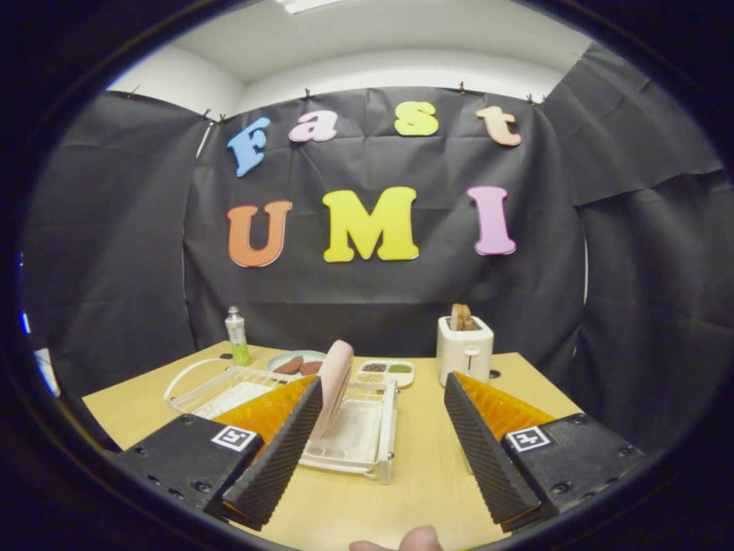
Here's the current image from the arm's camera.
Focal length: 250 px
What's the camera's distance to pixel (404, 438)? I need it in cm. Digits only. 31.4
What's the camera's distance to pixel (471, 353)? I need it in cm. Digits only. 48.0
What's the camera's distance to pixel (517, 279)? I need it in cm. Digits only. 75.3
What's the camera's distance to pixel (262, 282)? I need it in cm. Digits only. 86.5
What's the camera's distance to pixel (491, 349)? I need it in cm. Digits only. 48.0
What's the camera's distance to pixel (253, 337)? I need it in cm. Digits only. 88.4
